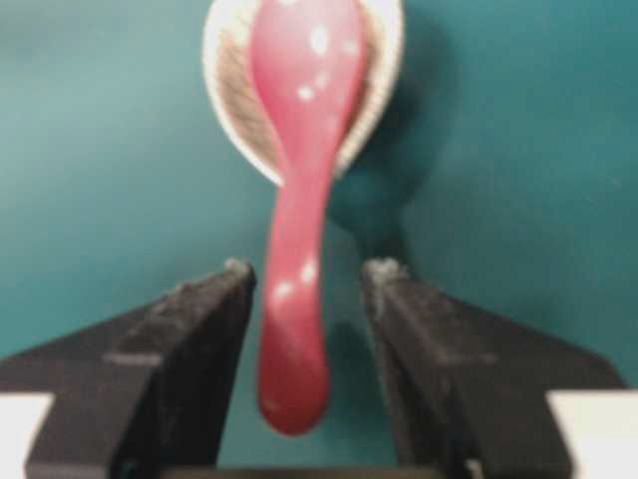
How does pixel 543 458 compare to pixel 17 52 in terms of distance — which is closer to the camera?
pixel 543 458

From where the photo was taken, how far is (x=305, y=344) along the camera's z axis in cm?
15.6

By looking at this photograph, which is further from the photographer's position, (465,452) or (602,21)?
(602,21)

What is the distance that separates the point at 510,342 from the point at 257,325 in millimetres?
121

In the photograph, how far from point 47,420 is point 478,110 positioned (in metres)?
0.170

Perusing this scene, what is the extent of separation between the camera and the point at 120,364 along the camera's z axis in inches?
3.36

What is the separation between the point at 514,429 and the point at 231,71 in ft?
0.529

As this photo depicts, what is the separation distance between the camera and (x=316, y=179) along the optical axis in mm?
176

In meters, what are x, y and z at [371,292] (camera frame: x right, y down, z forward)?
(0.012, 0.009, 0.139)

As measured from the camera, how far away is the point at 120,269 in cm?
22.1

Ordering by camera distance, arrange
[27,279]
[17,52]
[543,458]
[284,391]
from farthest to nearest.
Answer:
[17,52], [27,279], [284,391], [543,458]

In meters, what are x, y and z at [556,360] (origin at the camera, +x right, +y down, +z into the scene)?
(0.031, 0.014, 0.084)

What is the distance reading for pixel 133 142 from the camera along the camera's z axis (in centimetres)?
23.8

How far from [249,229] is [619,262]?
113 mm

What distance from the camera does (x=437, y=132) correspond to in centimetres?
21.0

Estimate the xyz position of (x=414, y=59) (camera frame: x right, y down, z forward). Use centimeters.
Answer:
(3.4, -6.5, 22.1)

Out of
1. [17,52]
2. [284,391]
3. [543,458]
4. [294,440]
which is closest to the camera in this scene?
[543,458]

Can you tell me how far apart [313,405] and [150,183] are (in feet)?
0.373

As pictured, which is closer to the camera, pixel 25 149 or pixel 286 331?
pixel 286 331

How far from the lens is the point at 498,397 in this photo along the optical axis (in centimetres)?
7.7

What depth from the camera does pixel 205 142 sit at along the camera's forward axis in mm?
230

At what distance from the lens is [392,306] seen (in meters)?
0.117

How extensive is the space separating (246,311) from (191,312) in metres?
0.034
